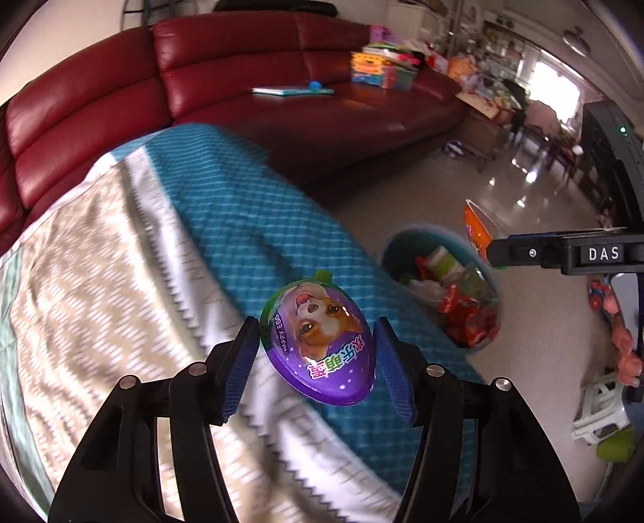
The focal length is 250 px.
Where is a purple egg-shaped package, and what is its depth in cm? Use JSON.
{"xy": [318, 342], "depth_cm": 9.8}
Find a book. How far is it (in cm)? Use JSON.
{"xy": [294, 91], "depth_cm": 77.8}
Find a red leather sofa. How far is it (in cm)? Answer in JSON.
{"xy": [242, 81], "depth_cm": 80.8}
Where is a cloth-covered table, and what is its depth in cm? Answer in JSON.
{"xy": [121, 282], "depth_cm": 21.1}
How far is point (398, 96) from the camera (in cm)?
104.8
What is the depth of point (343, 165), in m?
0.726
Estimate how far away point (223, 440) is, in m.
0.138
